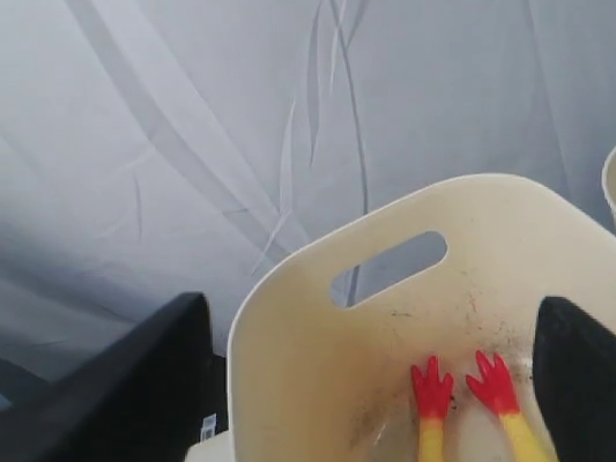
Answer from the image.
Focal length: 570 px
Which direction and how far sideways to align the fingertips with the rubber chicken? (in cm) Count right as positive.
7.6
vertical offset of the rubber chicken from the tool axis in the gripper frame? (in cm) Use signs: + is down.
17.4
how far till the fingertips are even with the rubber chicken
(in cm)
18.5
